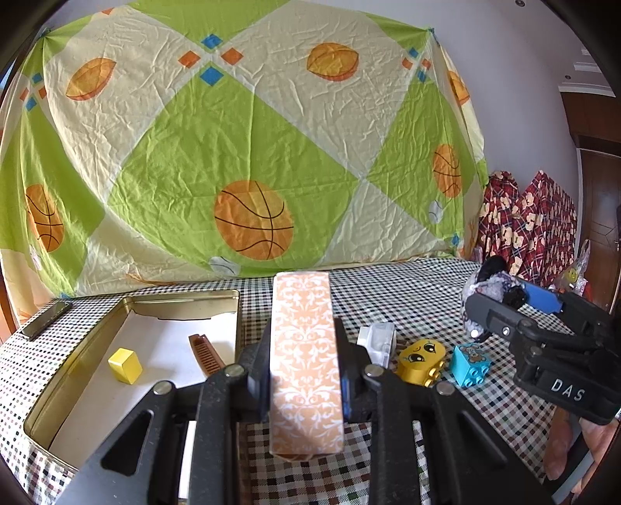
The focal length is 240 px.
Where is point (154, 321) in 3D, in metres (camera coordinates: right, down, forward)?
(-0.230, 0.085, 0.308)

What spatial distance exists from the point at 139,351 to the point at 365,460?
0.928 feet

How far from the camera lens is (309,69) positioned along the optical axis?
383 mm

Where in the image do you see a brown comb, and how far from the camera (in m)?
[205,355], 0.233 m

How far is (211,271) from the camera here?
0.469 metres

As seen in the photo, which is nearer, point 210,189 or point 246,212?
point 210,189

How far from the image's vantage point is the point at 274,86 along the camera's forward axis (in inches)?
14.74

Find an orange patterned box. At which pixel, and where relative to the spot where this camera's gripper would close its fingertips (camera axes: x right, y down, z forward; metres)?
[304, 361], offset (0.001, 0.000, -0.049)

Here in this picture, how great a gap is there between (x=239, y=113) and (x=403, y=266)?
506mm

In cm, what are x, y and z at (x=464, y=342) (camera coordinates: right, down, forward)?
(22.3, 10.6, 26.1)

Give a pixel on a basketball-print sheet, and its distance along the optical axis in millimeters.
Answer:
[252,155], 406 millimeters

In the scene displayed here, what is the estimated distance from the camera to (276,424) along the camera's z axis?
0.067m

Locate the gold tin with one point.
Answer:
(129,307)

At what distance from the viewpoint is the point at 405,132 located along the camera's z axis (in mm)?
488

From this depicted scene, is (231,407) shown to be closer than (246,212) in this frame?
Yes

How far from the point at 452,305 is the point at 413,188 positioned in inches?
12.50

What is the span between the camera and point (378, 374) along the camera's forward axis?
7.6cm

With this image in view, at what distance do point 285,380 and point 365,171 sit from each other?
49.9cm

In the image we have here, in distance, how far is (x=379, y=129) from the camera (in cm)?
46.8

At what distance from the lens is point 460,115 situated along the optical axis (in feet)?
1.759

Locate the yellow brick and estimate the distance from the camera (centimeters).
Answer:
(422, 359), 20.3 centimeters

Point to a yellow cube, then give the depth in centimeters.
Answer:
(124,365), 18.1 centimeters

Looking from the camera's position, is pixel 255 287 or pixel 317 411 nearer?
pixel 317 411
